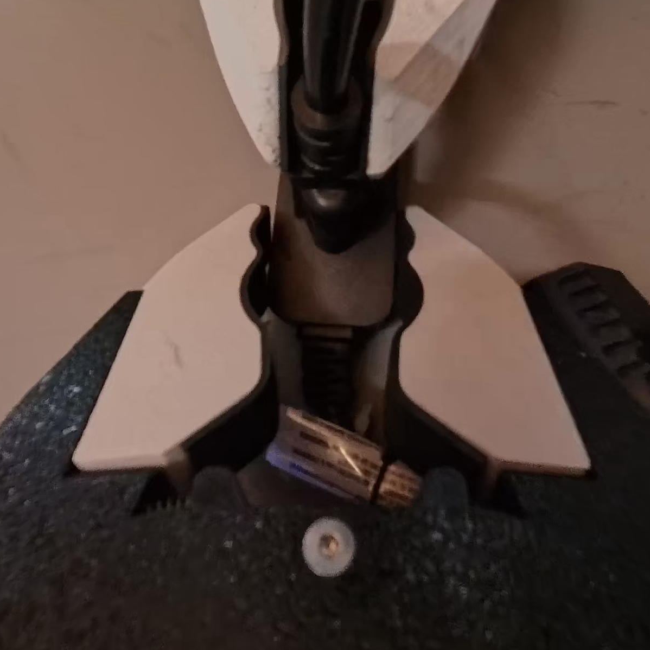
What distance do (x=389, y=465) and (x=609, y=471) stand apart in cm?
7.0

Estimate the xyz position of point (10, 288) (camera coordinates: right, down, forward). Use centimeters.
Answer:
(-11.8, -1.5, 16.7)

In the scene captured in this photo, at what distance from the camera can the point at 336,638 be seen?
0.160 feet

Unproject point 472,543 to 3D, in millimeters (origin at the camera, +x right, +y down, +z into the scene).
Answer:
(17, 24, 54)

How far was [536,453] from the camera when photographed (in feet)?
0.218

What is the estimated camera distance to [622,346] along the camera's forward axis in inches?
4.12

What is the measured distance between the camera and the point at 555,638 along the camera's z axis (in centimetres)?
4.9

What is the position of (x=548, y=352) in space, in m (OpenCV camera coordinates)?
(0.040, 0.004, 0.080)

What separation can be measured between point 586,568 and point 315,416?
8.8cm

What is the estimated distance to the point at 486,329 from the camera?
84mm

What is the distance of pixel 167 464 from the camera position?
0.217 ft

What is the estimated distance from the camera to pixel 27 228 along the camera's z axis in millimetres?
169

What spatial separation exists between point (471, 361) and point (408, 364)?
11mm

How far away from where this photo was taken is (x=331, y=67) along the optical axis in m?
0.067

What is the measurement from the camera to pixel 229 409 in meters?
0.072

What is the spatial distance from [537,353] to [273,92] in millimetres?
72
